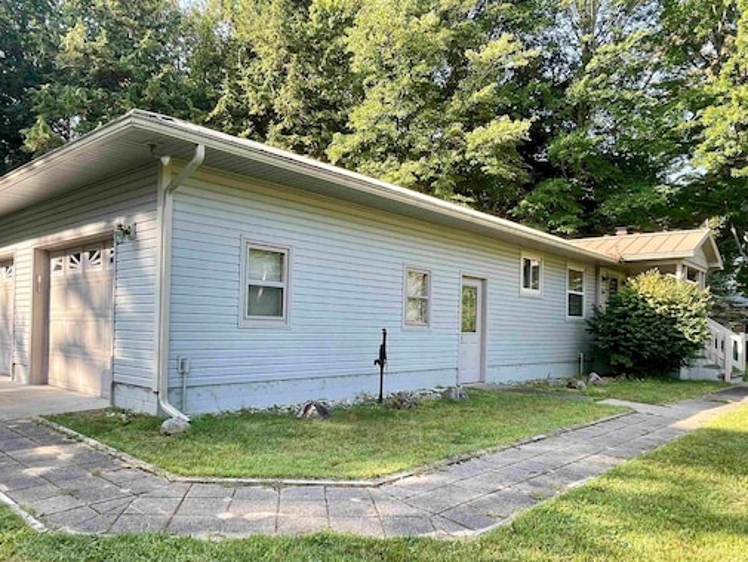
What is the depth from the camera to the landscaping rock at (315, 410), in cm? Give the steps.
Opposite edges: (298, 412), (330, 413)
Actual size parallel to the image plane ≈ 38.9 cm
Apparent size = √((330 − 298)² + (413 − 412)²) = 32 px
Focal length ≈ 530 px
Distance = focal length × actual size / apparent size = 530 × 38.9 / 32 = 644.3 cm
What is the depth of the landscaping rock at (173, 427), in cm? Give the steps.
Opposite edges: (159, 427), (190, 426)
Actual size parallel to the image plane ≈ 29.9 cm
Apparent size = √((190 − 159)² + (427 − 426)²) = 31 px
Distance = focal length × actual size / apparent size = 530 × 29.9 / 31 = 511.2 cm
